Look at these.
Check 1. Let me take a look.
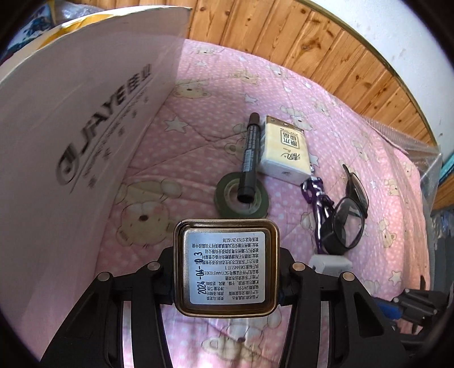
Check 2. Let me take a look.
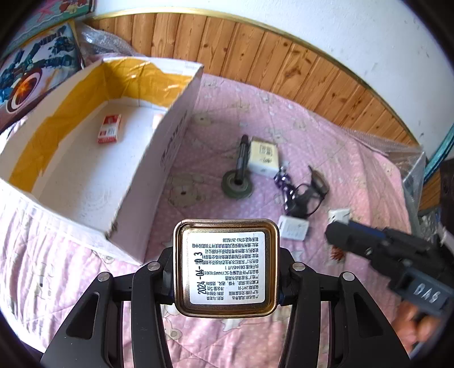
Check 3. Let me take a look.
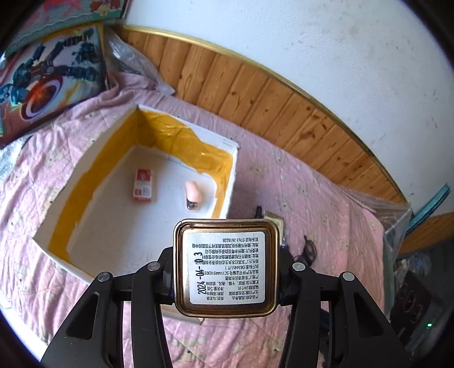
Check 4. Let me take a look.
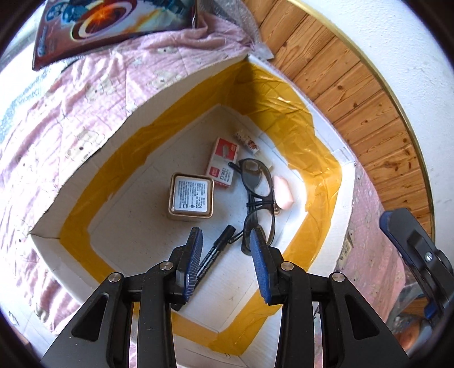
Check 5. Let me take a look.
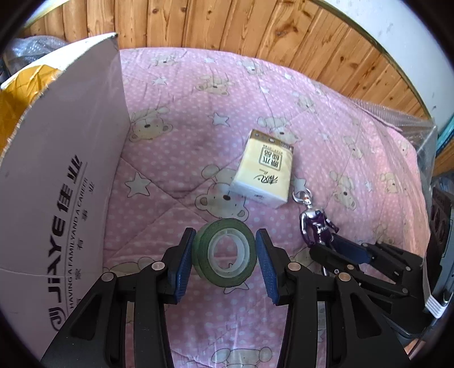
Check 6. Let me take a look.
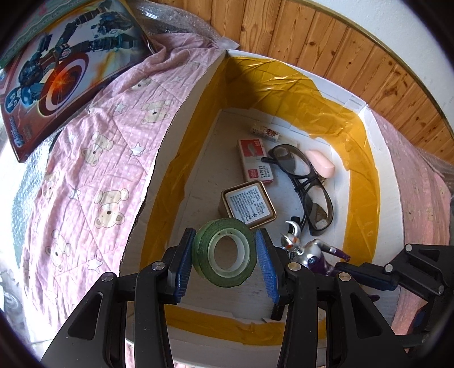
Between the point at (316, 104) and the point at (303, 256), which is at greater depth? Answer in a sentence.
Of the point at (316, 104) and the point at (303, 256), the one with the larger depth is the point at (316, 104).
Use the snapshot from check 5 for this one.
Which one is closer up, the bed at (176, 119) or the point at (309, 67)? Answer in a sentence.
Comparing the bed at (176, 119) with the point at (309, 67), the nearer to the camera is the bed at (176, 119).
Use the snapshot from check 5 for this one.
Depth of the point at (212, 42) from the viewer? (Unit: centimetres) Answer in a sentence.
The camera's distance to the point at (212, 42) comes out to 30.7cm.
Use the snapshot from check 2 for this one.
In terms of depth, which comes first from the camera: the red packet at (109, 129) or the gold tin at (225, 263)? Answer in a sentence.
The nearer to the camera, of the red packet at (109, 129) and the gold tin at (225, 263), is the gold tin.
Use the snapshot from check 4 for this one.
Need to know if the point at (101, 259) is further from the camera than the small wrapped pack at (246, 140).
No.
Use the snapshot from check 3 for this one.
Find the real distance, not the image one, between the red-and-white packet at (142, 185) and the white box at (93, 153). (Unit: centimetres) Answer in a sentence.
The actual distance between the red-and-white packet at (142, 185) and the white box at (93, 153) is close to 12.2cm.
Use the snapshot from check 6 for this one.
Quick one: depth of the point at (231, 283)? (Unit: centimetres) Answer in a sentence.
The estimated depth of the point at (231, 283) from the camera is 10.7cm.
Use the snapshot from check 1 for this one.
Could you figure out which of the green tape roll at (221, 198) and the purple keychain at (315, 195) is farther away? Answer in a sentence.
When the green tape roll at (221, 198) and the purple keychain at (315, 195) are compared by camera distance, the farther is the purple keychain.
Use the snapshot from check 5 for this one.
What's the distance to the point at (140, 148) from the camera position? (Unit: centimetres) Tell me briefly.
The depth of the point at (140, 148) is 17.5cm.
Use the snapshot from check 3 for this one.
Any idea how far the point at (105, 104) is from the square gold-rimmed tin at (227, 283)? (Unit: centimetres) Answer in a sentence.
The straight-line distance between the point at (105, 104) and the square gold-rimmed tin at (227, 283) is 56.5cm.
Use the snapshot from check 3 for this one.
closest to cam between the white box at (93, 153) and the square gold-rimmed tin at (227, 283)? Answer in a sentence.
The nearer to the camera, of the white box at (93, 153) and the square gold-rimmed tin at (227, 283), is the square gold-rimmed tin.
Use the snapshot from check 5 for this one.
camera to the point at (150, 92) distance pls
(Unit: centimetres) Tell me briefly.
The depth of the point at (150, 92) is 21.6cm.
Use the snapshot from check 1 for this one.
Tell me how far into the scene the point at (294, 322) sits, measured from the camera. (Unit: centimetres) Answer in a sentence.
In camera coordinates, the point at (294, 322) has a depth of 4.6cm.
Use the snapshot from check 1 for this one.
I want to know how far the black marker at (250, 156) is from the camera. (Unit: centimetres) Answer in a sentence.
The black marker at (250, 156) appears at a camera distance of 15.9cm.
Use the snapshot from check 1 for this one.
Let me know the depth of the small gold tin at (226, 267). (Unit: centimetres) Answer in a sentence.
The camera sees the small gold tin at (226, 267) at a depth of 7.1cm.
